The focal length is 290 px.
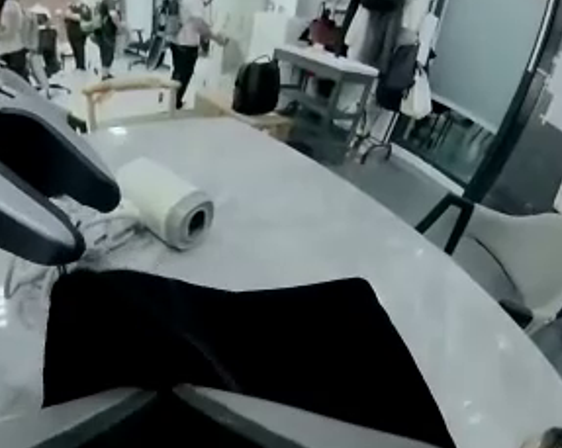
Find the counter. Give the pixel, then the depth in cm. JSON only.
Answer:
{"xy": [331, 222], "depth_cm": 46.8}

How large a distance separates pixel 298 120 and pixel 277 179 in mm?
2080

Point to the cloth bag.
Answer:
(232, 329)

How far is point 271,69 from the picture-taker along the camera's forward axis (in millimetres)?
2049

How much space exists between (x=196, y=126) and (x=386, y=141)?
8.530 ft

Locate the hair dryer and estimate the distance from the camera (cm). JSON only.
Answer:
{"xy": [169, 206], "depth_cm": 29.1}

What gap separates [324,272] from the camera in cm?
37.5

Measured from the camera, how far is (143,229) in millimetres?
335

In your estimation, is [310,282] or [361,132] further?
[361,132]

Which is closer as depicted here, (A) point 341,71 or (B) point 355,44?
(A) point 341,71

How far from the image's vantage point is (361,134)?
276.6cm

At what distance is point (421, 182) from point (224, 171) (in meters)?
2.628

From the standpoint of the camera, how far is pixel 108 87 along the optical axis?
3.044ft

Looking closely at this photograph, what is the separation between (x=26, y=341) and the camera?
182 millimetres

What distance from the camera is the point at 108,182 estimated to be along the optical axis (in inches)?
6.23

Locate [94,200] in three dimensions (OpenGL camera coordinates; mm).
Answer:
(-116, 17, -162)

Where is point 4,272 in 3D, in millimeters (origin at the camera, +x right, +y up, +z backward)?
(-286, -51, -219)

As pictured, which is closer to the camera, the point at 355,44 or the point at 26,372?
the point at 26,372

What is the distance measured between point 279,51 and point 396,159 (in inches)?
60.77

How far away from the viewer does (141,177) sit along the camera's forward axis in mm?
313
